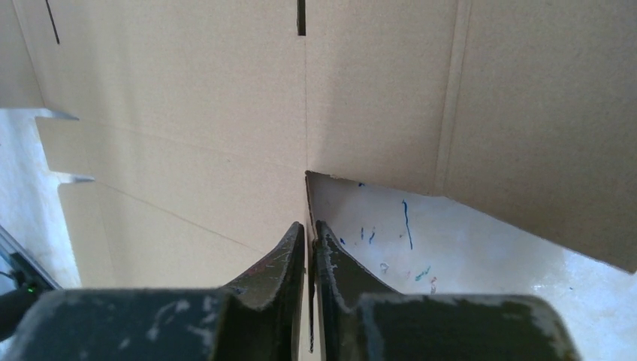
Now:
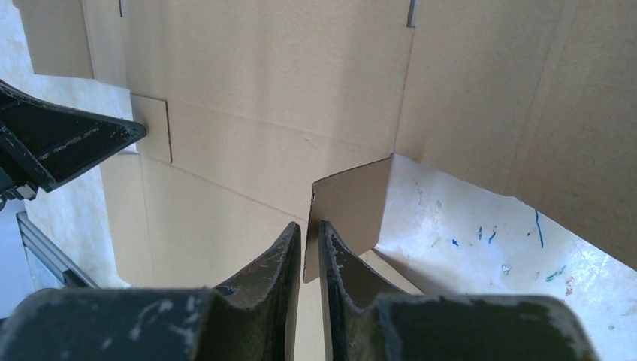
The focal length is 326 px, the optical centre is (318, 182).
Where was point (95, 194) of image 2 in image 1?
[37, 178]
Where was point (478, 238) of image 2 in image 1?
[361, 238]
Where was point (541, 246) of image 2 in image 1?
[411, 247]
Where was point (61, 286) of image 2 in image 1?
[9, 268]
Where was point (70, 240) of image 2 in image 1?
[16, 222]
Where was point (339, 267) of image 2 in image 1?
on the gripper
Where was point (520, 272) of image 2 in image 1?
[395, 271]
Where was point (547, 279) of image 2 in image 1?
[416, 278]
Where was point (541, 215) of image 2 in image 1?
[409, 219]
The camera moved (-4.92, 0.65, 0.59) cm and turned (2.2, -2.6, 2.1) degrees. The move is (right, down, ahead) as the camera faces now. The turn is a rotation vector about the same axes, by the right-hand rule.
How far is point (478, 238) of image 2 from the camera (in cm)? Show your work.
Match in image 1: (361, 238)
Lens distortion: small
Without the rotation = (361, 238) rotated by (-2.2, 2.6, -2.1) degrees = (379, 250)
Disparity in x = 379 - 478 = -99 px
Pixels from centre = 379 - 318 = 61 px
Depth = (focal length * move right - pixels from centre * move ahead) / disparity = (326 * (-4.92) - 61 * 0.59) / (-99) = (-1603.92 - 35.99) / (-99) = -1639.91 / (-99) = 16.6 cm
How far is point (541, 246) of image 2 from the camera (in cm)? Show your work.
Match in image 1: (411, 247)
Lens distortion: small
Without the rotation = (411, 247) rotated by (-2.2, 2.6, -2.1) degrees = (431, 257)
Disparity in x = 431 - 541 = -110 px
Pixels from centre = 431 - 318 = 113 px
Depth = (focal length * move right - pixels from centre * move ahead) / disparity = (326 * (-4.92) - 113 * 0.59) / (-110) = (-1603.92 - 66.67) / (-110) = -1670.59 / (-110) = 15.2 cm
